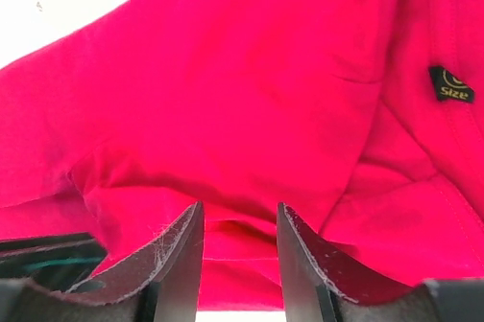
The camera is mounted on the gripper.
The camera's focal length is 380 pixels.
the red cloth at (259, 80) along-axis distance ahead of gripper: 8 centimeters.
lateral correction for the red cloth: 1 centimeter right.
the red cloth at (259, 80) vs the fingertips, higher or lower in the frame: Higher.
